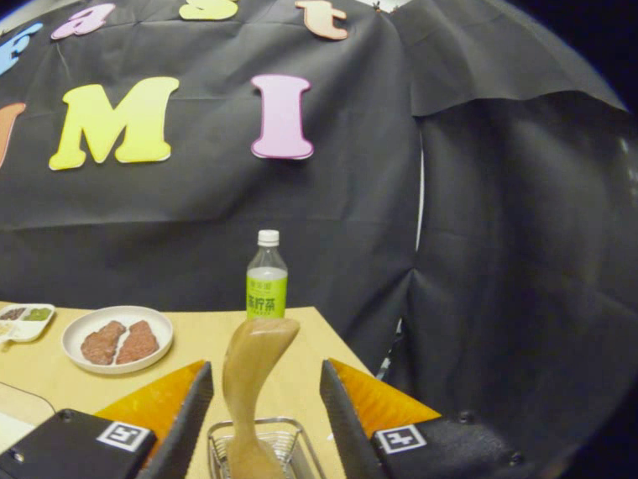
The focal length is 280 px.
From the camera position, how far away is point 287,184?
69.3cm

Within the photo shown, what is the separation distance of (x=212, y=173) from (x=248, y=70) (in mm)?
386

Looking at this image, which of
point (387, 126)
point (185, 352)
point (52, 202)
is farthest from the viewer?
point (387, 126)

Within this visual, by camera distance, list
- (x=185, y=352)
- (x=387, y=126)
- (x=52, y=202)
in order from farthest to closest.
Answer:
1. (x=387, y=126)
2. (x=52, y=202)
3. (x=185, y=352)

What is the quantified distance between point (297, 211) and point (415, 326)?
23.10 inches

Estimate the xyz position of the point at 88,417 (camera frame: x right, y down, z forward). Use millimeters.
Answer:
(-74, 67, 44)

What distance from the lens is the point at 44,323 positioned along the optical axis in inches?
11.13

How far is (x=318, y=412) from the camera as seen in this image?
0.26 meters

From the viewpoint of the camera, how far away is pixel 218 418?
22.7cm

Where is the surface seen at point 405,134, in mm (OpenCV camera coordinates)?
(293, -384, 784)

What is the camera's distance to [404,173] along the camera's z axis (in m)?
0.80

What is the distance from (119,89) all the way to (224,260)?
0.66 metres

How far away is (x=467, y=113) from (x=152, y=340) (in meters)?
0.98

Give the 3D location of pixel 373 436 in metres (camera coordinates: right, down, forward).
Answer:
(0.023, 0.072, 0.065)

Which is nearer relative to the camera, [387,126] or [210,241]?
[210,241]

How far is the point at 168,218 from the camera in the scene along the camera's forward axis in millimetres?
587

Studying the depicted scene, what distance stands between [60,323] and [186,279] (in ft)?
1.16

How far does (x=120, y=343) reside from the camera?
12.68 inches

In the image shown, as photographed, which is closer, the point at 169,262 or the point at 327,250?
the point at 169,262

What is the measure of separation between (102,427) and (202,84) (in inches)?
32.21

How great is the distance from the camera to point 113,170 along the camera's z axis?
51.3 cm

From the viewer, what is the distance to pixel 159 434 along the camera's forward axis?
55mm

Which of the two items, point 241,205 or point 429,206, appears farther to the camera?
point 429,206
